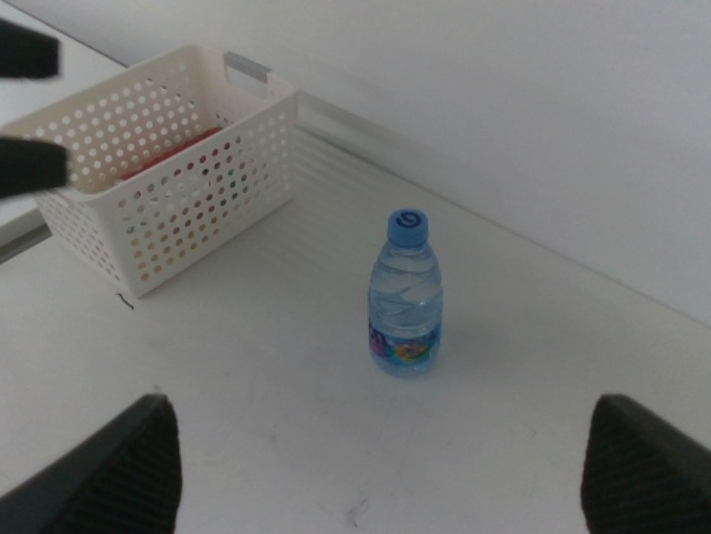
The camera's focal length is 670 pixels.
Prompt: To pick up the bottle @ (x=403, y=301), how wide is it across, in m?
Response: 0.059 m

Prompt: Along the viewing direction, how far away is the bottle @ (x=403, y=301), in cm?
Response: 52.9 cm

